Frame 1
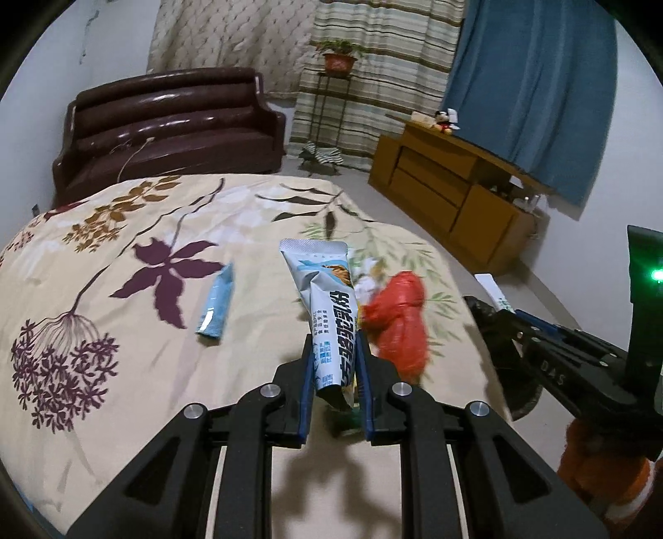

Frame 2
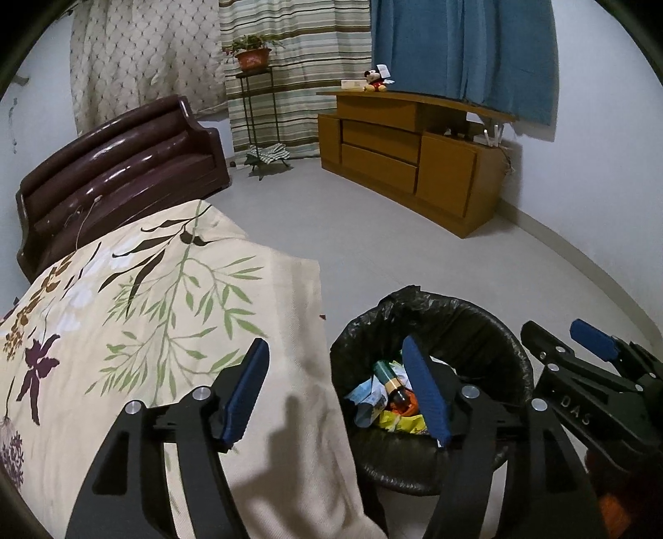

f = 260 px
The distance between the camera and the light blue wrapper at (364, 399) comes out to 0.269 m.
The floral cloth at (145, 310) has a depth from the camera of 0.186 m.
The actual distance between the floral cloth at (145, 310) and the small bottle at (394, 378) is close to 0.298 m.
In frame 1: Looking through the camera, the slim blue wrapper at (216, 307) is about 0.190 m away.
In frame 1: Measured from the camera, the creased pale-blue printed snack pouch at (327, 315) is 0.112 m away.
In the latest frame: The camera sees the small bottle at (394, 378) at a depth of 0.309 m.
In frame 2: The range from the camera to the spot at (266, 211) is 1.540 m.
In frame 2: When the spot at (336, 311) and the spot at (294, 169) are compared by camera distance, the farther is the spot at (294, 169).
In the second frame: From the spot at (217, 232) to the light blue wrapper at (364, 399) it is 0.290 m.
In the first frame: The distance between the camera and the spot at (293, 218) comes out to 0.328 m.
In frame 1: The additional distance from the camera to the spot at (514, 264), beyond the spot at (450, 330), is 1.273 m.
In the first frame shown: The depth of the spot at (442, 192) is 1.477 m.
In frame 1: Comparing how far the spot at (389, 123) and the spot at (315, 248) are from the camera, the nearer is the spot at (315, 248).
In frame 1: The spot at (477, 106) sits 1.452 m from the camera.
